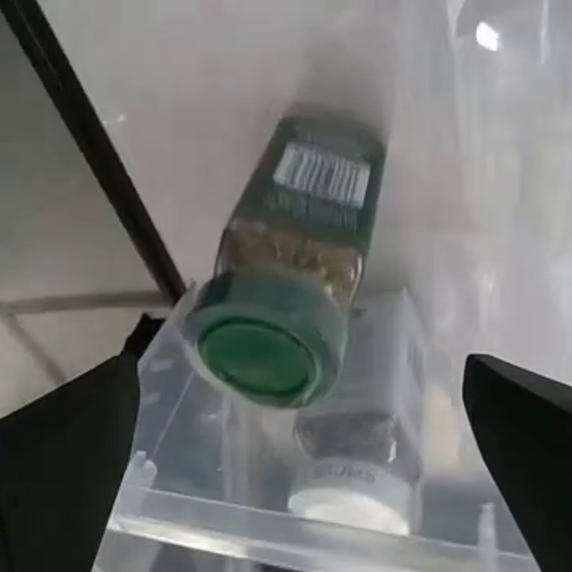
how much further forward from fingertips to the green spice jar located at x=267, y=318
Use inches. Tell me briefly. Estimated 1.1in.
How much do the fingers need to go left or right to get in line with the green spice jar located at x=267, y=318 (inches)? Tell me briefly. Best guess: 0.3in to the left.
